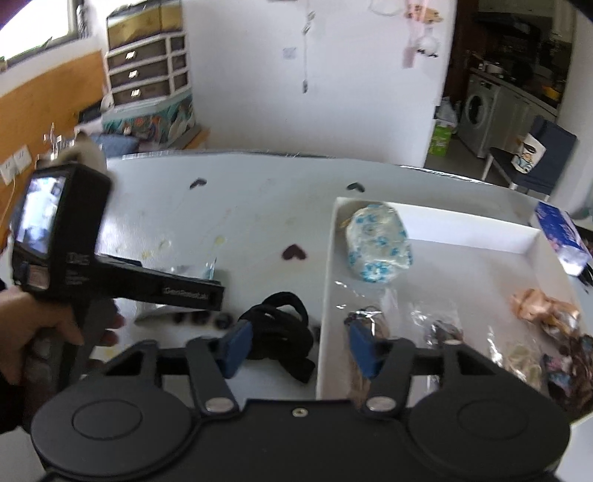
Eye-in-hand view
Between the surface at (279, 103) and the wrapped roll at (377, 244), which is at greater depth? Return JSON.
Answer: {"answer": "surface at (279, 103)"}
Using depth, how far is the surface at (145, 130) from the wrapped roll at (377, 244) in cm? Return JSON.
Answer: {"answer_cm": 111.2}
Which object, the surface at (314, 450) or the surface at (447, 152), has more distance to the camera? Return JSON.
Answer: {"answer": "surface at (447, 152)"}
